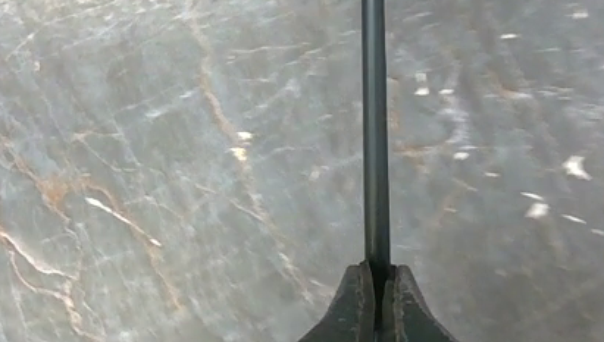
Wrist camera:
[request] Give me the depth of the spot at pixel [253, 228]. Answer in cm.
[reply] around 26.6 centimetres
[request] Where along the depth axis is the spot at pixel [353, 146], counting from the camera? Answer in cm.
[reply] around 26.3 centimetres
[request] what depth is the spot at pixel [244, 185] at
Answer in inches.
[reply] around 10.4 inches
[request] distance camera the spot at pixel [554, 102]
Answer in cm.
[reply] around 26.1 centimetres
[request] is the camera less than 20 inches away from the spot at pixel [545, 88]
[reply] yes
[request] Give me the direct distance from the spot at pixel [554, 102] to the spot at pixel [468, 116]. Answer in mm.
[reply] around 39 millimetres
